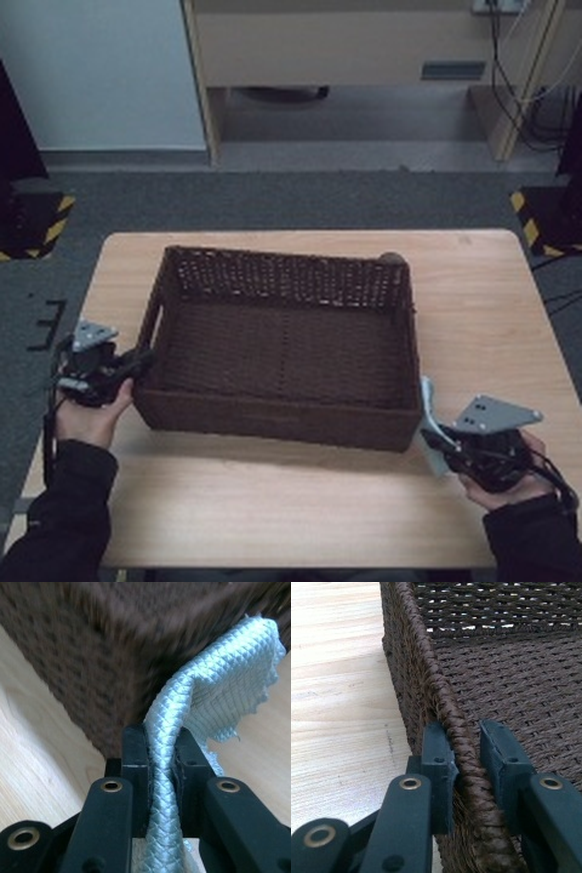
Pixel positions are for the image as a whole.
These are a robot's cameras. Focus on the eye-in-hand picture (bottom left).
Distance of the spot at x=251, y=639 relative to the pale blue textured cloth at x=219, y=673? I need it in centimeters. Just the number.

2.1

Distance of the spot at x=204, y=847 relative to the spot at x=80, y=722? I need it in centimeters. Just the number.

13.3

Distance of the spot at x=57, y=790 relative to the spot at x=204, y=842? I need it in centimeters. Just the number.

12.0

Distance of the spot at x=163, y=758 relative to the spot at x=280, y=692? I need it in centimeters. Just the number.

19.4

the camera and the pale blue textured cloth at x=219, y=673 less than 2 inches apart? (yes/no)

no

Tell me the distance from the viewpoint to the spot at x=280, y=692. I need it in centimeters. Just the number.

24.2

